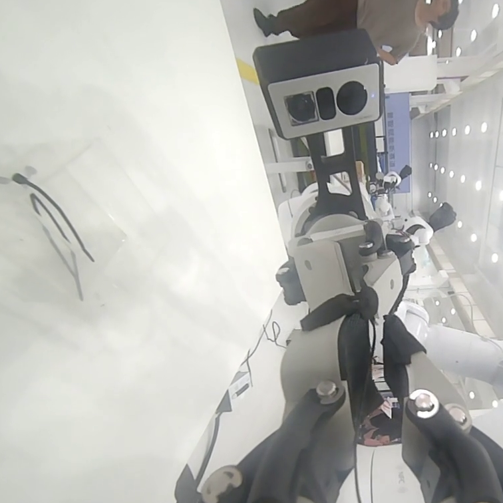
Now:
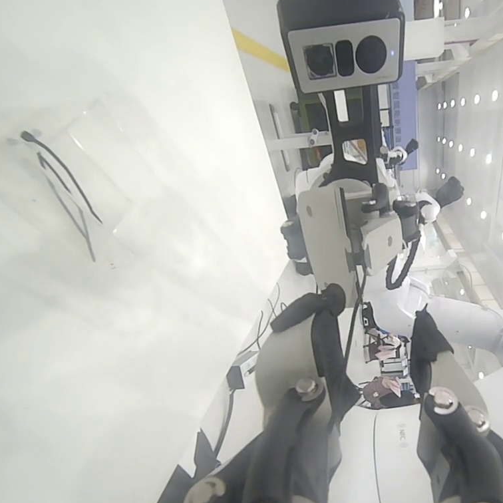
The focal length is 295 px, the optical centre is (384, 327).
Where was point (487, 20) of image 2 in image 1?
[477, 59]
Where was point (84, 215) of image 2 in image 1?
[75, 256]
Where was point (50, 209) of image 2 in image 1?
[38, 250]
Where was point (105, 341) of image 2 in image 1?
[88, 387]
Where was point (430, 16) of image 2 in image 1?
[424, 53]
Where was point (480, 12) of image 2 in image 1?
[470, 52]
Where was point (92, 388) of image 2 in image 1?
[70, 440]
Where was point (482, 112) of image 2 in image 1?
[472, 141]
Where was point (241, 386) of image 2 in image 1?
[229, 408]
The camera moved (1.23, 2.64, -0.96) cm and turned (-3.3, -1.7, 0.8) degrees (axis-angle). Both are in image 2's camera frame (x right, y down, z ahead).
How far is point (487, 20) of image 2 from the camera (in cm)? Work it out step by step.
Match in image 1: (477, 59)
Lens distortion: small
Without the rotation = (477, 59) rotated by (3.3, 1.7, -0.8) degrees = (488, 22)
Parallax in y = 22 - 20 = 2 px, too small to triangulate
Estimated depth ~ 494.9 cm
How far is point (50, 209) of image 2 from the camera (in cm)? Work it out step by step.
Match in image 1: (38, 250)
Lens distortion: small
Without the rotation = (38, 250) rotated by (3.3, 1.7, -0.8) degrees = (52, 239)
Parallax in y = 239 - 209 = 30 px
Pixels from centre = 239 - 327 = -88 px
Depth = (focal length * move down - pixels from centre * move ahead) / parallax = (295 * 2.64 - (-88) * (-0.96)) / 30 = (778.8 - 84.48) / 30 = 694.32 / 30 = 23.1 cm
